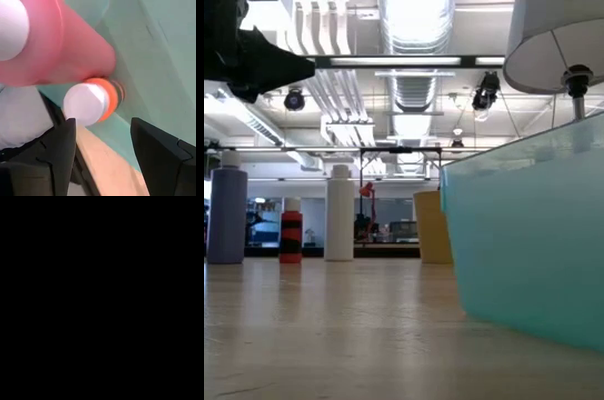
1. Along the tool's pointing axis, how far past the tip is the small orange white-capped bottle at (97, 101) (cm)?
0.5 cm
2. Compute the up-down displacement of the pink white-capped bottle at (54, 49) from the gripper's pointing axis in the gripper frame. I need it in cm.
up 4.8 cm
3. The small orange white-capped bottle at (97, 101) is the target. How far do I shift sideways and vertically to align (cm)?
left 0.6 cm, then up 1.6 cm
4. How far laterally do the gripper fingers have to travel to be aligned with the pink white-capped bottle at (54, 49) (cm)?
left 2.6 cm
